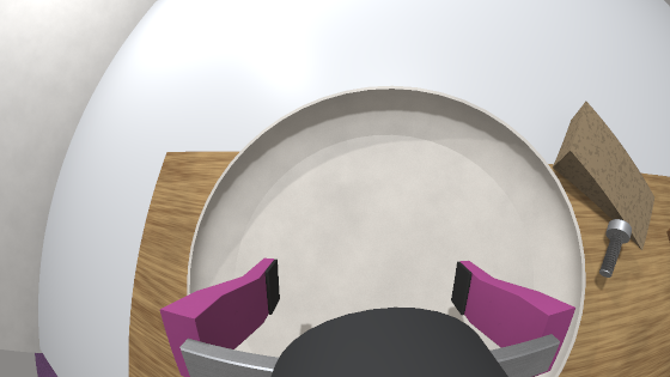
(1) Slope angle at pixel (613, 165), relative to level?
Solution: 14°.
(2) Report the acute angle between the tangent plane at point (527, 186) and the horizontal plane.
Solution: 30°.
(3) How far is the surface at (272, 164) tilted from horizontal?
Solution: 26°.
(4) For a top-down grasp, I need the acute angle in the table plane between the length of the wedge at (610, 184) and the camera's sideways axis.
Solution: 43°.
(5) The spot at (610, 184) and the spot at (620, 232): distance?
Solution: 0.04 metres.
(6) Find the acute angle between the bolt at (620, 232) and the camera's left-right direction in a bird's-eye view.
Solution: 51°.
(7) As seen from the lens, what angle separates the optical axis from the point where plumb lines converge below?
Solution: 24°.
